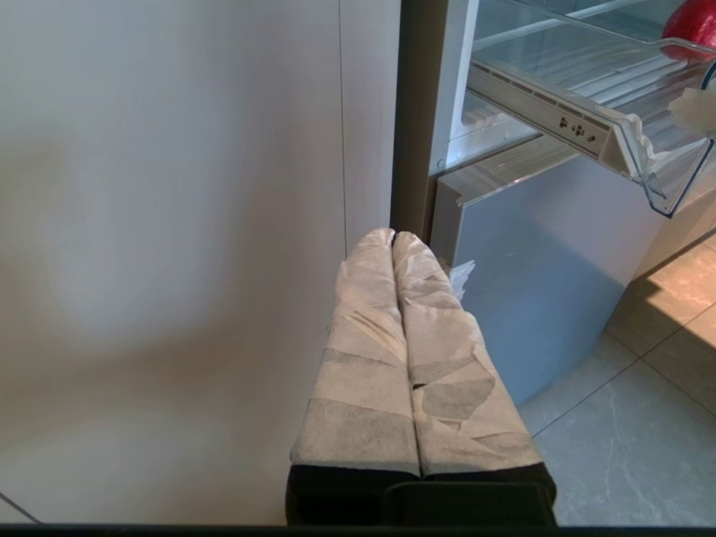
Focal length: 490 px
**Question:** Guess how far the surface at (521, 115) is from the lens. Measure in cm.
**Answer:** 53.3

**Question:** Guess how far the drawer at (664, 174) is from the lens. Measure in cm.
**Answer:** 46.3

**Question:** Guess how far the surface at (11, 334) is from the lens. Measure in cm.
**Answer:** 42.7

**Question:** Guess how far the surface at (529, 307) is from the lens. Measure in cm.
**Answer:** 84.2

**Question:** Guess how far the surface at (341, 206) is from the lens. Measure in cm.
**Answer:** 55.9

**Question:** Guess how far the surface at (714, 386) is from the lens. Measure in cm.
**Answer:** 127.8

